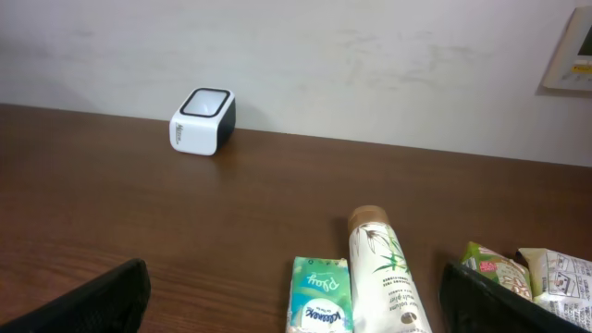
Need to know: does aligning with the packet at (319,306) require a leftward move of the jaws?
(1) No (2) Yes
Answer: (1)
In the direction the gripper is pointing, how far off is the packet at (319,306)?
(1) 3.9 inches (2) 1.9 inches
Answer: (1)
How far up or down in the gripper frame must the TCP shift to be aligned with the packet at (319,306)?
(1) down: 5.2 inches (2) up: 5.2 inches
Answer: (1)
